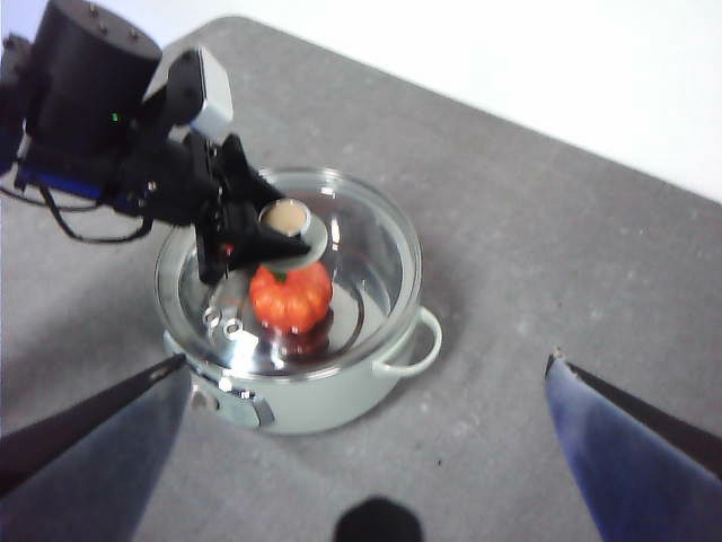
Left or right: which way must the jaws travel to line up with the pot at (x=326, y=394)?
left
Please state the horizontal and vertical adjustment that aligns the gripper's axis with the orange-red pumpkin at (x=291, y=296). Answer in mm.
left: 74 mm / down: 126 mm
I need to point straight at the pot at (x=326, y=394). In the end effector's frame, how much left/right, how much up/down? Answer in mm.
left: 36 mm / down: 179 mm
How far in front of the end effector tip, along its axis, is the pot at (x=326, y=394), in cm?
24.3 cm
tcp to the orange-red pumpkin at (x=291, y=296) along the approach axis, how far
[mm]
325 mm
